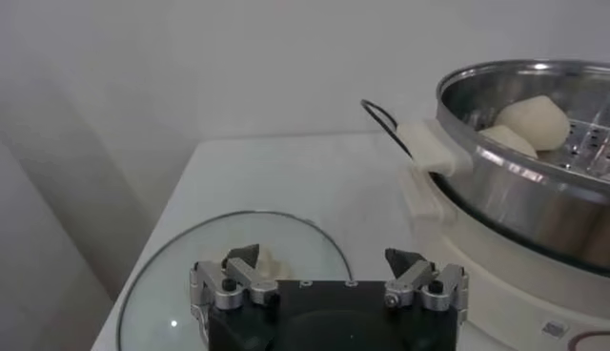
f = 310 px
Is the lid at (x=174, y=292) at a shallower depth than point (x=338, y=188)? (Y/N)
Y

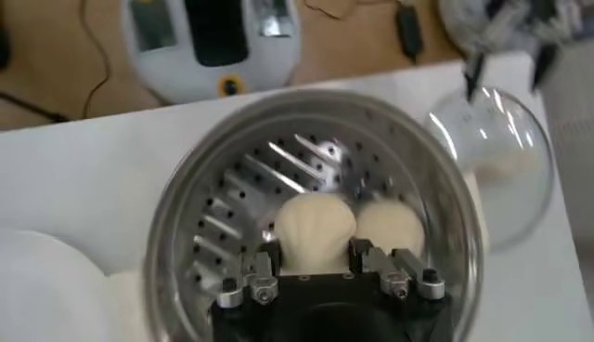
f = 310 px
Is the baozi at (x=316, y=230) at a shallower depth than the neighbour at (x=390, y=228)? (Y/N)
Y

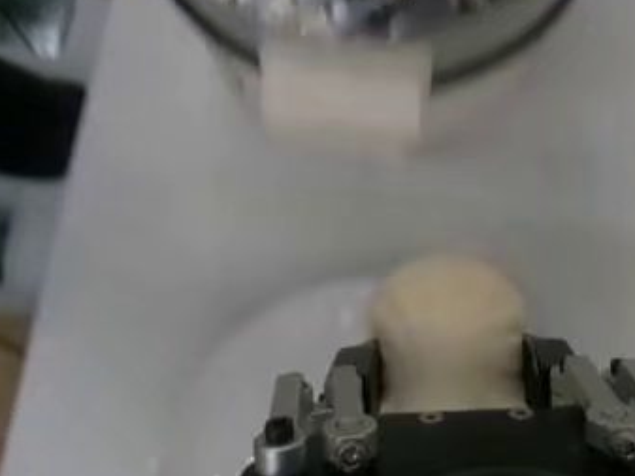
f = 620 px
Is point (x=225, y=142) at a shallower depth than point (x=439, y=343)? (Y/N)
N

